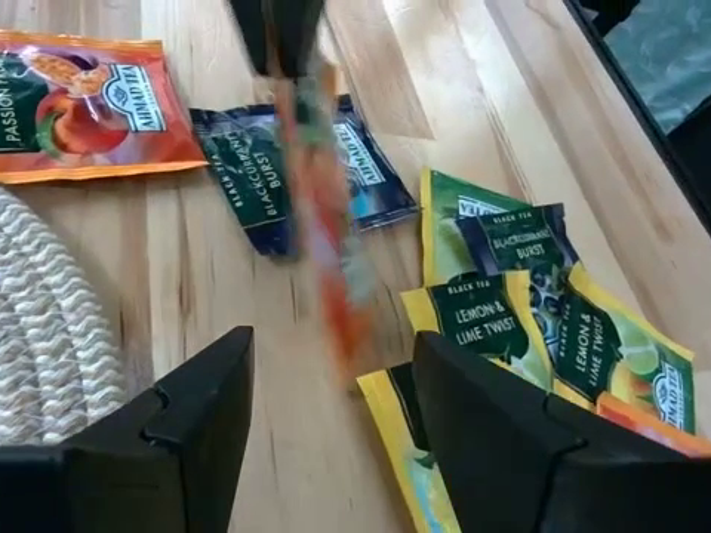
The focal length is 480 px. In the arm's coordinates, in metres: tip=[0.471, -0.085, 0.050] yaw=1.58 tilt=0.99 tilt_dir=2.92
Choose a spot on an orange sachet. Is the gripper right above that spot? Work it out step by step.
Orange sachet: pixel (46, 96)
Where the gripper would land: (294, 405)
Error right in the image: about -0.090 m
Error up in the image: about 0.089 m
Image right, in the arm's axes = (cos(yaw), sin(yaw)) = (cos(1.58), sin(1.58)) = (-0.009, 1.000)
Image up, in the arm's axes = (-sin(yaw), cos(yaw)) = (-1.000, -0.009)
Move = error right * image right + error up * image up = -0.090 * (-0.009, 1.000) + 0.089 * (-1.000, -0.009) = (-0.088, -0.091) m
New position = tip + move = (0.471, -0.085) + (-0.088, -0.091) = (0.383, -0.176) m
Distance to move = sqrt((-0.088)^2 + (-0.091)^2) = 0.127 m
Lined up (within 0.02 m)? 0.127 >= 0.02, so no
